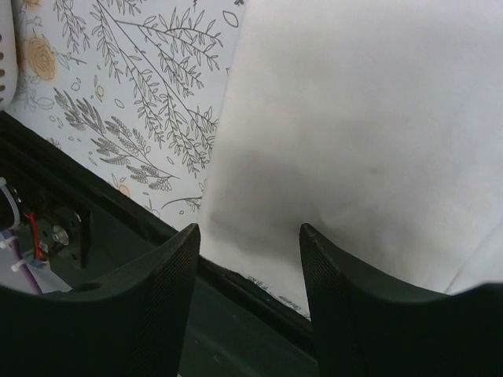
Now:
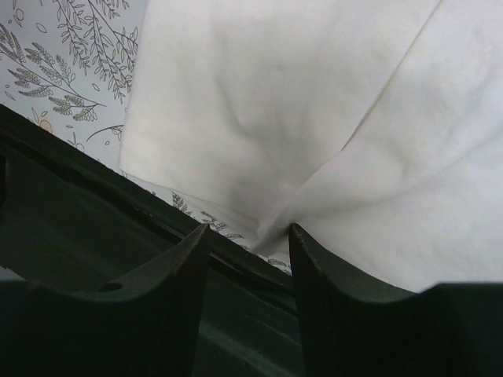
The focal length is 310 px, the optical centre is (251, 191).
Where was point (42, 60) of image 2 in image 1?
[120, 132]
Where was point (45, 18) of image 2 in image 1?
[123, 95]
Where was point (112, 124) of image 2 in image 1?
[186, 196]
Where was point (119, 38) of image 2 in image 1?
[193, 116]
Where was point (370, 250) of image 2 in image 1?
hidden
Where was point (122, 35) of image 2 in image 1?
[197, 113]
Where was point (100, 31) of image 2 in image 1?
[175, 109]
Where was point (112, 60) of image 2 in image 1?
[186, 136]
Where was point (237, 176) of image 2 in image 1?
hidden
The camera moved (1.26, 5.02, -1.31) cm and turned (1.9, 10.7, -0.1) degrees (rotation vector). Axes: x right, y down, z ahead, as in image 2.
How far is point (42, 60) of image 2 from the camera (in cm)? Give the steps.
In image 1: (120, 132)
Lens distortion: small
With the camera's turn undone = (120, 132) rotated by (-1.9, -10.7, 0.1) degrees = (46, 137)
Parallax in y = 137 - 60 = 77 px
Pixels from centre = 137 - 191 = -54 px
Depth = (focal length · move down - pixels from centre · move ahead) / parallax = (310 · 5.02 - (-54) · (-1.31)) / 77 = (1556.2 - 70.74) / 77 = 1485.46 / 77 = 19.3 cm
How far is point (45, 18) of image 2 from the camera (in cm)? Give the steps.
In image 1: (123, 95)
Lens distortion: small
With the camera's turn undone = (123, 95) rotated by (-1.9, -10.7, 0.1) degrees = (51, 97)
Parallax in y = 97 - 18 = 79 px
Pixels from centre = 97 - 191 = -94 px
Depth = (focal length · move down - pixels from centre · move ahead) / parallax = (310 · 5.02 - (-94) · (-1.31)) / 79 = (1556.2 - 123.14) / 79 = 1433.06 / 79 = 18.1 cm
